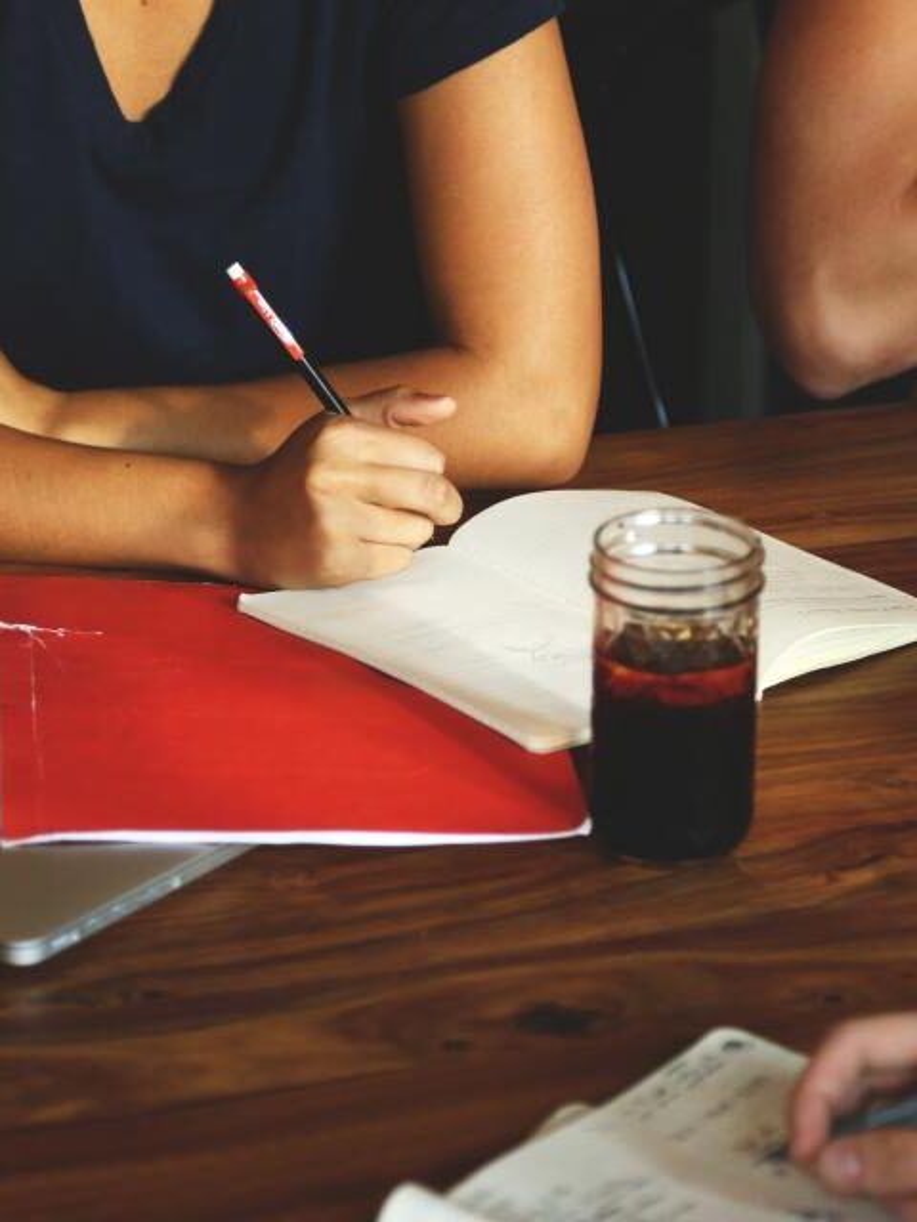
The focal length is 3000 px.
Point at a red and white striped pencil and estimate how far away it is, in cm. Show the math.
Location: (287, 340)
Edge pixels: (232, 266), (342, 415)
Apparent size = sqrt((342 - 232)^2 + (415 - 266)^2) = 185 px
Physical size: about 9.4 cm
Depth = focal length * physical size / apparent size = 3000 * 9.4 / 185 = 152.4 cm
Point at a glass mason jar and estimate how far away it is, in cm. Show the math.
Location: (675, 684)
Edge pixels: (667, 860), (679, 508)
Apparent size = sqrt((679 - 667)^2 + (860 - 508)^2) = 352 px
Physical size: about 14.2 cm
Depth = focal length * physical size / apparent size = 3000 * 14.2 / 352 = 121.0 cm
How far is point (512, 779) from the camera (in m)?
1.264
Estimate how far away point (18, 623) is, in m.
1.399
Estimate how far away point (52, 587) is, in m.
1.460
